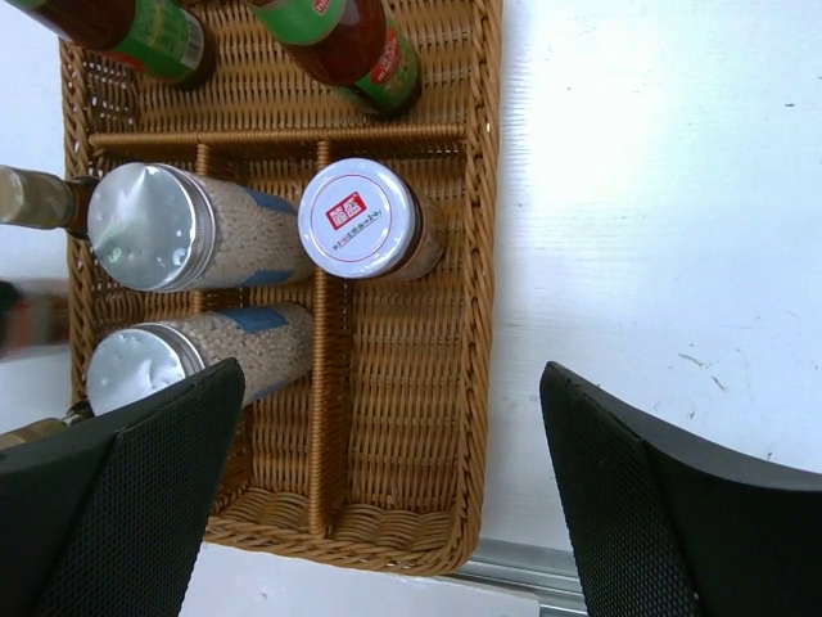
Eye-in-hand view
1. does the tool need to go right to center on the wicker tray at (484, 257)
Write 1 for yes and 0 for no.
1
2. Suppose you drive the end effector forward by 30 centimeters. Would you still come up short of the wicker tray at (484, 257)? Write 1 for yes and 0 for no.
0
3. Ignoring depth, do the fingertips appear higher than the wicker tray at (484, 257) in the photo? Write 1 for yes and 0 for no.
0
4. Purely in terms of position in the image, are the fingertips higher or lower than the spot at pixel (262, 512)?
higher
